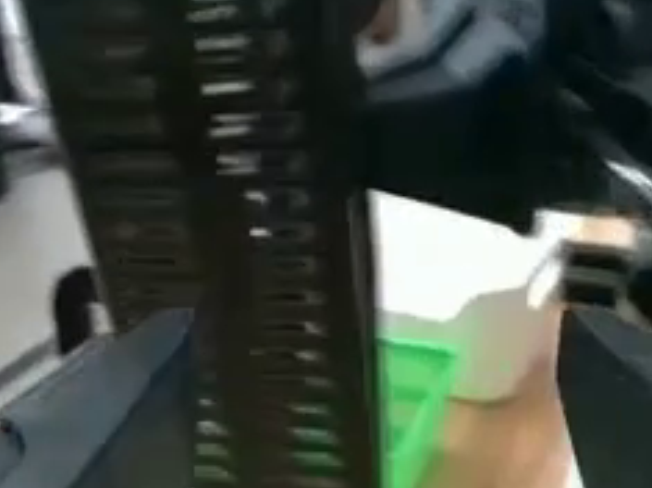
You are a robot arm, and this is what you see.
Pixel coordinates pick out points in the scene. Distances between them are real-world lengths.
Q1. What's the as-the-crow-flies distance from the spot at (126, 428) to the spot at (112, 395)?
A1. 0.4 centimetres

Q2. Tell me the distance from the viewpoint to the spot at (625, 334).
A2. 9.8 centimetres

Q3. Is it the spot at (473, 464) or the spot at (575, 292) that's closer to the camera?
A3. The spot at (473, 464)

Q4. From the camera, how far is the spot at (112, 395)?
A4. 7.9 centimetres

Q5. distance from camera to the spot at (126, 428)?
A5. 7.7 centimetres

